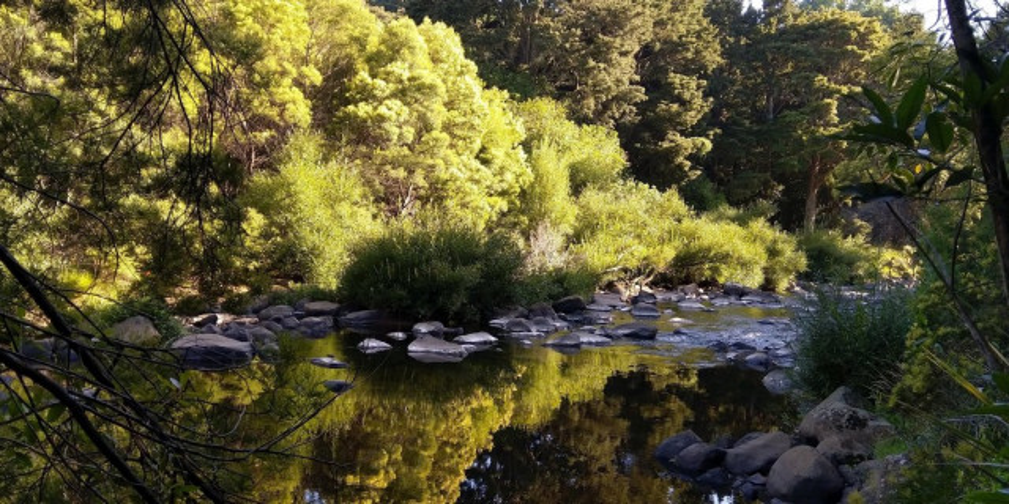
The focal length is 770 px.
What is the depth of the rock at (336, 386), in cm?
792.2
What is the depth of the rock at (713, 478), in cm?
592.2
